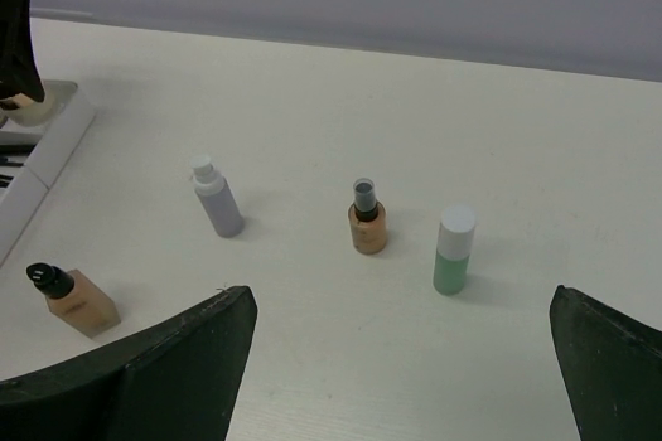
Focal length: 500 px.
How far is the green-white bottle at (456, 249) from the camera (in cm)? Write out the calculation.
Real size ≈ 2.8 cm
Edge pixels: (437, 247), (470, 252)
Size in the image = sqrt((470 - 437)^2 + (252 - 247)^2) = 33 px
Distance = focal length * real size / size in the image = 500 * 2.8 / 33 = 42.4 cm
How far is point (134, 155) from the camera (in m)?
0.593
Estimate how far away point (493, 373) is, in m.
0.451
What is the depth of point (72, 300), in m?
0.421
